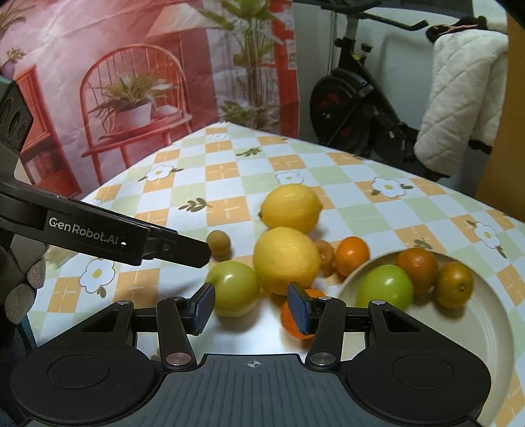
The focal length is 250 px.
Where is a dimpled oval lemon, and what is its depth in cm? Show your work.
Pixel: (287, 257)
Edges: (254, 269), (317, 250)
Size in the image = √((317 - 254)² + (269 - 250)²) = 66 px
Physical size ≈ 5.6 cm
Depth = focal length · physical size / size in the image = 250 · 5.6 / 66 = 21.2 cm
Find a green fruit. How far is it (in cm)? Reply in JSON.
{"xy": [389, 283], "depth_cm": 16.2}
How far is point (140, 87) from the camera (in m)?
0.72
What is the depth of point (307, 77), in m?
1.26
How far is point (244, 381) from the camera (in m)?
0.05
